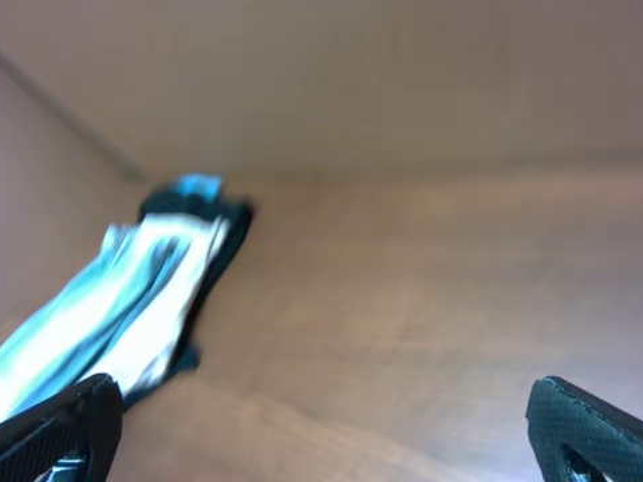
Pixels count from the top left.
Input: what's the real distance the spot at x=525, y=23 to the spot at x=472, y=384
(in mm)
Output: The distance of the spot at x=525, y=23 from the spot at x=472, y=384 is about 351 millimetres.
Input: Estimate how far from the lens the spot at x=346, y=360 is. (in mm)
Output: Seen from the camera, the spot at x=346, y=360 lies at a depth of 490 millimetres.
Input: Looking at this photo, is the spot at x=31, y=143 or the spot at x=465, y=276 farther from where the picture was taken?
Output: Of the spot at x=31, y=143 and the spot at x=465, y=276, the camera is farther from the spot at x=31, y=143.
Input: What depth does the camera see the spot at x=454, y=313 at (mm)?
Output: Along the camera's viewing axis, the spot at x=454, y=313 is 473 millimetres out.
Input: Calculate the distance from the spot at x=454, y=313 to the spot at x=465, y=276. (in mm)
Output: The straight-line distance between the spot at x=454, y=313 and the spot at x=465, y=276 is 50 millimetres.
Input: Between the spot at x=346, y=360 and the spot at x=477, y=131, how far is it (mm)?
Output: The spot at x=477, y=131 and the spot at x=346, y=360 sit about 322 millimetres from each other.
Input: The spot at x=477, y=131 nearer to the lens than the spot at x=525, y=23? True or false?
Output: False.
